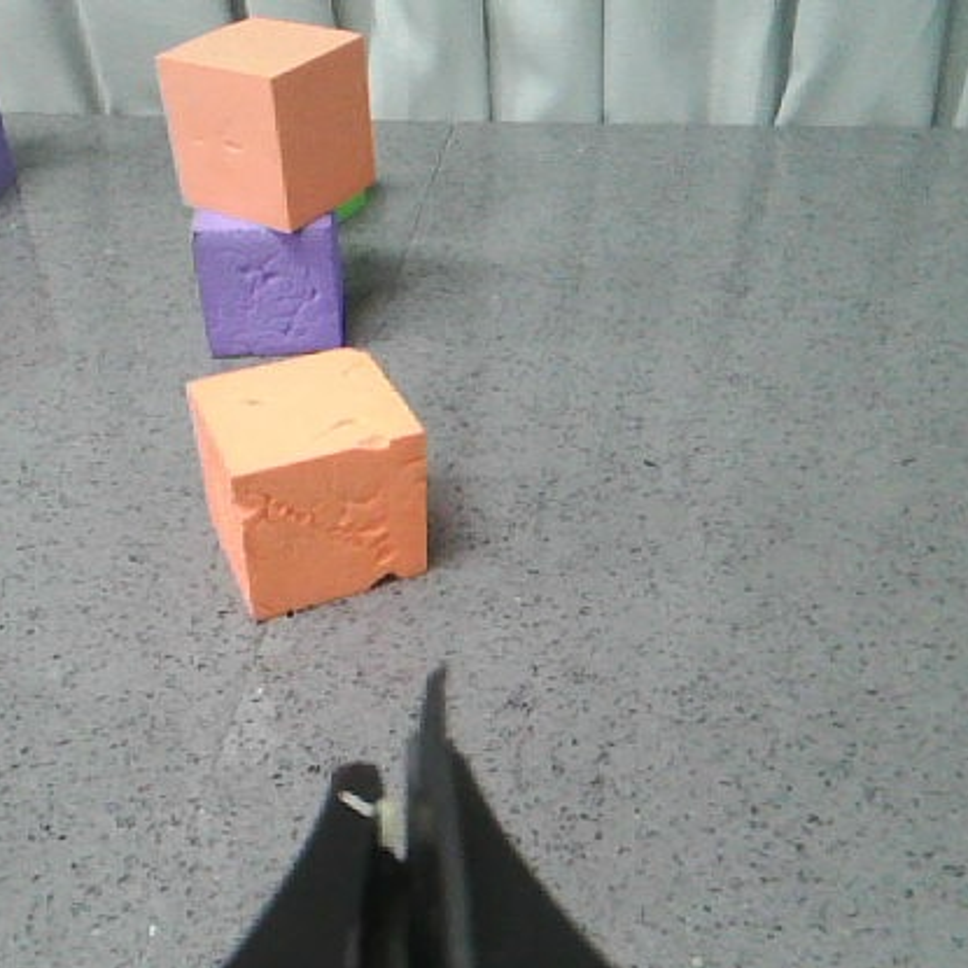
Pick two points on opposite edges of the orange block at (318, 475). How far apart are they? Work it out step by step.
Real size ≈ 8.0 cm
Opposite edges: (289, 359), (347, 592)
Size in the image = √((347 − 289)² + (592 − 359)²) = 240 px
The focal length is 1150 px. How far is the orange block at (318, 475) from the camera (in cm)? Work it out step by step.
Distance from the camera = focal length × real size ÷ size in the image = 1150 × 8.0 ÷ 240 = 38.3 cm
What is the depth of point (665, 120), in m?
0.707
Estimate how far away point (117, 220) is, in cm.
63.0
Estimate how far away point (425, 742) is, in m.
0.117
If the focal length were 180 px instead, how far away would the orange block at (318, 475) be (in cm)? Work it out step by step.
Distance from the camera = focal length × real size ÷ size in the image = 180 × 8.0 ÷ 240 = 6.0 cm
